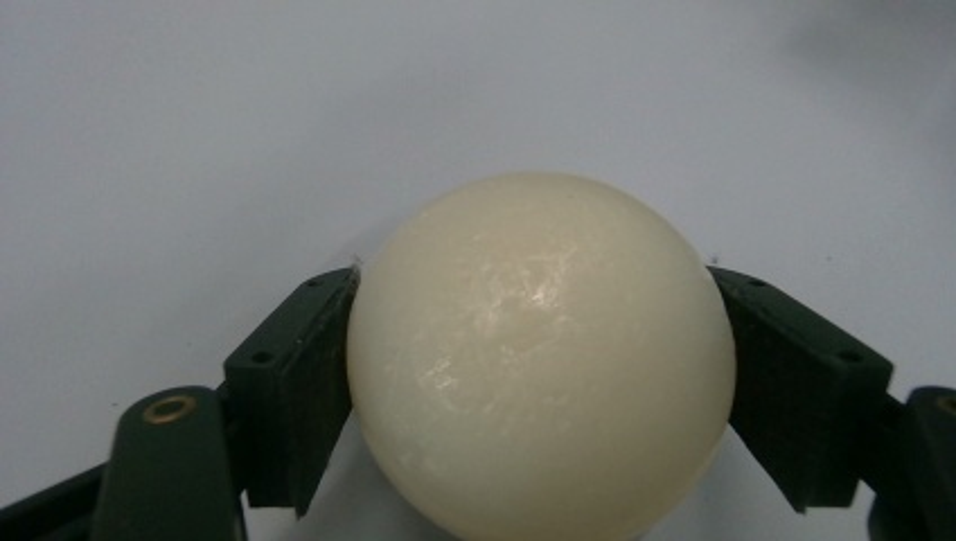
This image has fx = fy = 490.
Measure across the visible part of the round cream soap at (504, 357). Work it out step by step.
Actual size ≈ 6.1 cm
Endpoints: (348, 357), (733, 357)
Apparent size = 733 - 348 = 385 px
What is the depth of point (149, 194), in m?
0.13
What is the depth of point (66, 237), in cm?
12.2
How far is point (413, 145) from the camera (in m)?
0.14
